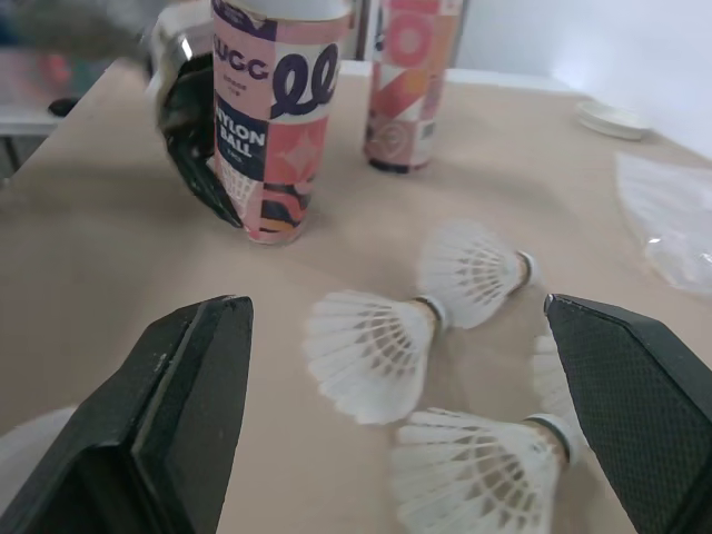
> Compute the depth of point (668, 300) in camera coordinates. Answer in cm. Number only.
30.7
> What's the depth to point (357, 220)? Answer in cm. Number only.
33.9
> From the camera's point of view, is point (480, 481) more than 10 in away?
no
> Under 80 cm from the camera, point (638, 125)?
yes
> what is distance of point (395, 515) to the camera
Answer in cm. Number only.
16.3
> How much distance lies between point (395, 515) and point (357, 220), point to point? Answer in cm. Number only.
22.0
